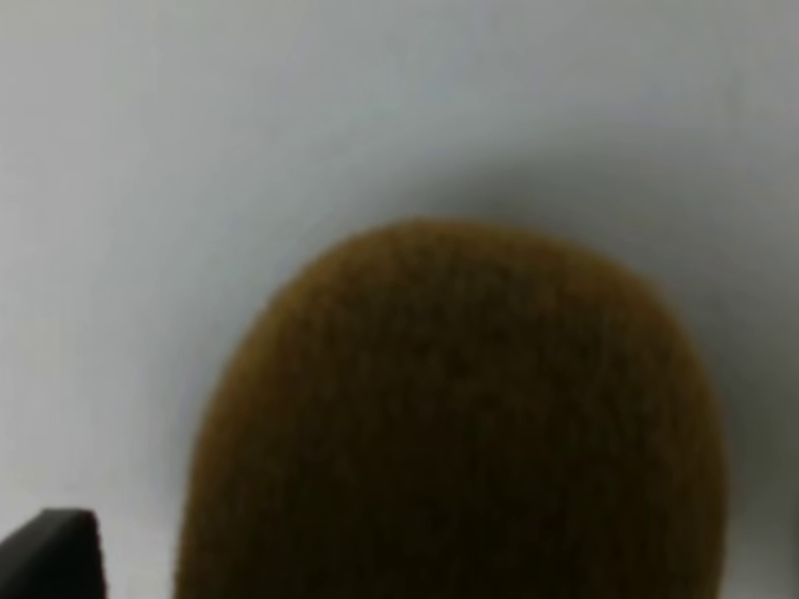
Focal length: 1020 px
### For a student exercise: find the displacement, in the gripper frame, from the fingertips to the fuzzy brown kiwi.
The move that takes the tool tip to the fuzzy brown kiwi, in its own frame, is 0.0 in to the right, 0.6 in up and 0.3 in back.

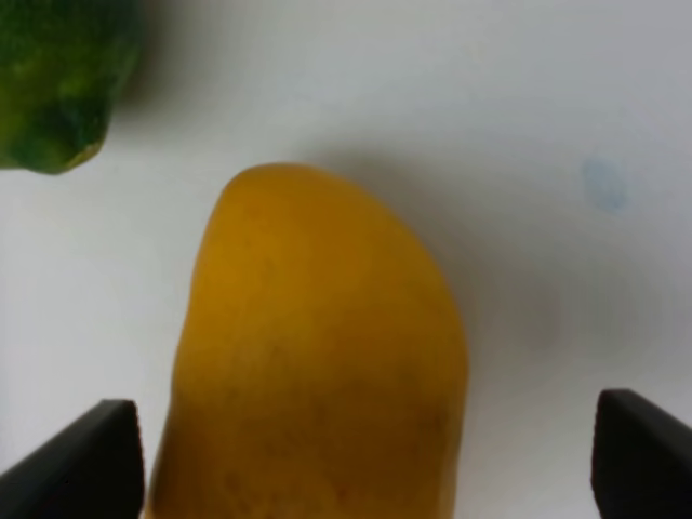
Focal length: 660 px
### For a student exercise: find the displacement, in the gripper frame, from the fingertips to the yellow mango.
The move that takes the tool tip to the yellow mango, in its own frame, is 0.3 in to the left, 0.4 in up and 0.2 in back.

